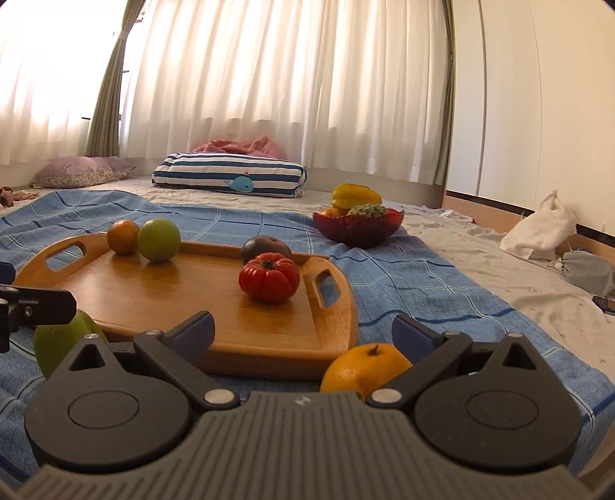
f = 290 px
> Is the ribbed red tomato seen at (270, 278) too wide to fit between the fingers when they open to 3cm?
Yes
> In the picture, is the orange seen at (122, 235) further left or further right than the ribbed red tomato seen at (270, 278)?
left
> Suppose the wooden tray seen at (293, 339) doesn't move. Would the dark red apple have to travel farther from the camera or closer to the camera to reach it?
closer
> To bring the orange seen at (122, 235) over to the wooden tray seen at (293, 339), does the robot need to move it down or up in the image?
down
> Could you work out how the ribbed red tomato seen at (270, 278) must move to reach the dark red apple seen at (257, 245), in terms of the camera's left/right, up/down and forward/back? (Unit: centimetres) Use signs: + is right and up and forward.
[-2.4, 3.2, 7.2]
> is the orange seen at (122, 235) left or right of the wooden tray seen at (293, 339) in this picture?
left
